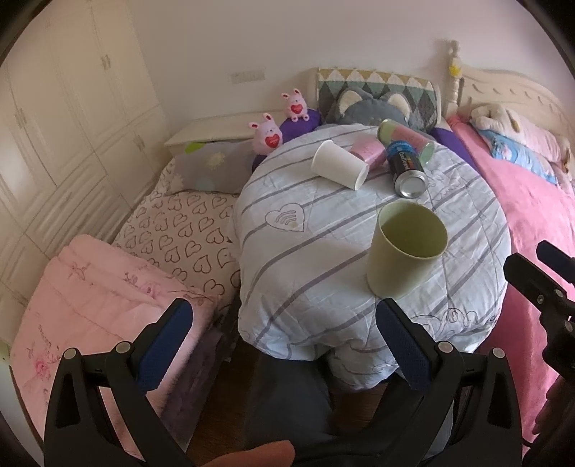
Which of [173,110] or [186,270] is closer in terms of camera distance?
[186,270]

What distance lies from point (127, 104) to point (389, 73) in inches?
74.06

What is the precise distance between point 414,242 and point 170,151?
1.725 m

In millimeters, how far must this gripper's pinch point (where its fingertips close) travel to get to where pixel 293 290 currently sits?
156

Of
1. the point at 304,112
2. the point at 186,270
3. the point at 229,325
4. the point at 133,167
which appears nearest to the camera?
the point at 229,325

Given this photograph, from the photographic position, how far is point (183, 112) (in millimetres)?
1586

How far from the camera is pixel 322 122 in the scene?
1061mm

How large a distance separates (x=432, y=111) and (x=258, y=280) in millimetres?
1194

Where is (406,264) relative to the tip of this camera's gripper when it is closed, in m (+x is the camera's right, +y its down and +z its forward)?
(0.112, -0.009, 0.045)

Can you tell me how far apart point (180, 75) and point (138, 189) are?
1.027 meters

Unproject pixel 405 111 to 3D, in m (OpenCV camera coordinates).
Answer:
(0.598, -0.606, 0.829)

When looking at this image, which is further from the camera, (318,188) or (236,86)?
(236,86)

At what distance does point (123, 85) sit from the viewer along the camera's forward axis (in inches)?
43.38

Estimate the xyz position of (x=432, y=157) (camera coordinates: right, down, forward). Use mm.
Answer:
(359, -187, 417)

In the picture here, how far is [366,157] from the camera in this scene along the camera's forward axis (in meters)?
0.367

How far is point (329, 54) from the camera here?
951mm

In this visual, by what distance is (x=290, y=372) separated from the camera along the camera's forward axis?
36.1 cm

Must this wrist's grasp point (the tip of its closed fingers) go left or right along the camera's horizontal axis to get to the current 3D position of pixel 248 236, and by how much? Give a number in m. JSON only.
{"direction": "left", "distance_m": 0.054}

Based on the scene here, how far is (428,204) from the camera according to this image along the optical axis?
1.086 ft

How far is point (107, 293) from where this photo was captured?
52.7cm

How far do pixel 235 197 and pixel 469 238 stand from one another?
1.009m

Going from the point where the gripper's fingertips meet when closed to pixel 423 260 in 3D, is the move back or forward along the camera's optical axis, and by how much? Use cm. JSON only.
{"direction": "forward", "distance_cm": 3.3}

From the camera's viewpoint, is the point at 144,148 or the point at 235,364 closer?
the point at 235,364

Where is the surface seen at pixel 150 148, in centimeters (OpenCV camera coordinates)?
(-116.5, -78.1, 160.1)

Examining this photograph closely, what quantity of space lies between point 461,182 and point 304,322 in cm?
43.5

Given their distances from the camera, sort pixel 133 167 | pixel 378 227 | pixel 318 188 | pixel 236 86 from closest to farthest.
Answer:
pixel 378 227 < pixel 318 188 < pixel 236 86 < pixel 133 167

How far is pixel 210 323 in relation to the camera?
631 millimetres
